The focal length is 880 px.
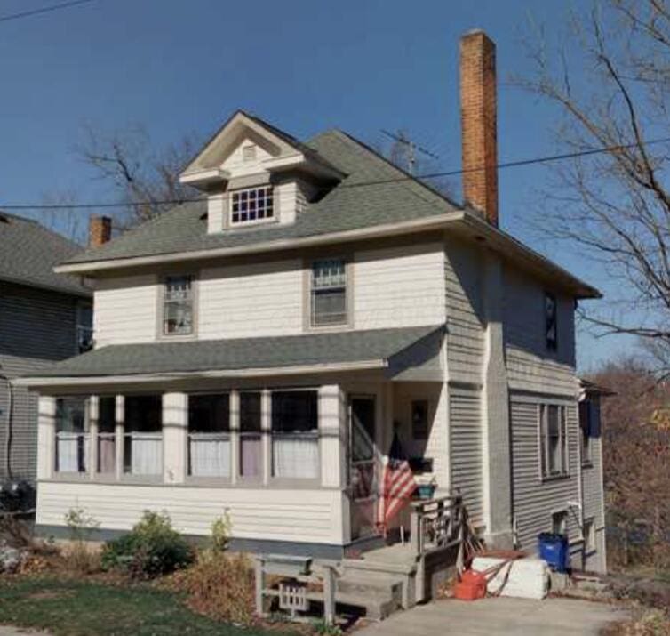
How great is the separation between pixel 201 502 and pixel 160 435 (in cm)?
165

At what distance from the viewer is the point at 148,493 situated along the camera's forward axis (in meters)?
16.4

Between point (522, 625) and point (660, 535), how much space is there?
8401 mm

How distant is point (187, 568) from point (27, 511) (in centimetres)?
913

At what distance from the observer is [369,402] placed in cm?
1555

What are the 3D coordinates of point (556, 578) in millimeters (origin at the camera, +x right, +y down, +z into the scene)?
(3680, 4322, 14602)

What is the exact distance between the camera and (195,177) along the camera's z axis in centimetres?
1823

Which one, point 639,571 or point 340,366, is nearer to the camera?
point 340,366

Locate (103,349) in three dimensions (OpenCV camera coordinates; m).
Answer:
(-4.97, 0.67, 18.89)

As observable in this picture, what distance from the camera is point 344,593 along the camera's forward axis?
12.5 metres

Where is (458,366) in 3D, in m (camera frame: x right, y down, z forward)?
(2.26, 0.88, 16.17)

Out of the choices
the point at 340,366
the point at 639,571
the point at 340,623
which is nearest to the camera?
the point at 340,623

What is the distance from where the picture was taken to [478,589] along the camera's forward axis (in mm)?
13719

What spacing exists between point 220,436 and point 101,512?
2989 mm

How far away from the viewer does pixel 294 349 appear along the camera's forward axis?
15.7 meters

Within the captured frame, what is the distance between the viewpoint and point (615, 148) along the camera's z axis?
49.4ft

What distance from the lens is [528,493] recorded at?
19219 mm

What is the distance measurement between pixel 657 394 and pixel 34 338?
16.1 meters

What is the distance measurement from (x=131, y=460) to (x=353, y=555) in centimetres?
525

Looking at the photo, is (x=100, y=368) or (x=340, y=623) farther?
(x=100, y=368)

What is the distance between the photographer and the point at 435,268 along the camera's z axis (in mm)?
15641

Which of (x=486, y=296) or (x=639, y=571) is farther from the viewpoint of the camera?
(x=639, y=571)

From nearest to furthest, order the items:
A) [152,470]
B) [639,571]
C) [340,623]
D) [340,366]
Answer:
[340,623] < [340,366] < [152,470] < [639,571]
